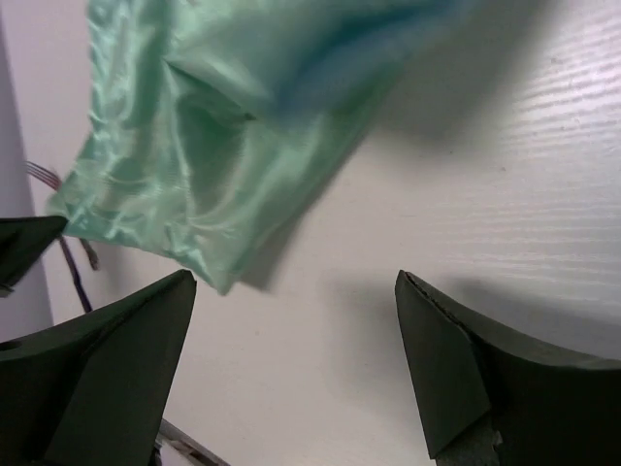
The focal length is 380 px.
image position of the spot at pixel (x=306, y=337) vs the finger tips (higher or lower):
lower
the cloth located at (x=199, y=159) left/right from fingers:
left by 7.1 centimetres
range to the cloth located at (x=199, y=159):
26.0 centimetres
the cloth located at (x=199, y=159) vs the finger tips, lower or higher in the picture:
higher
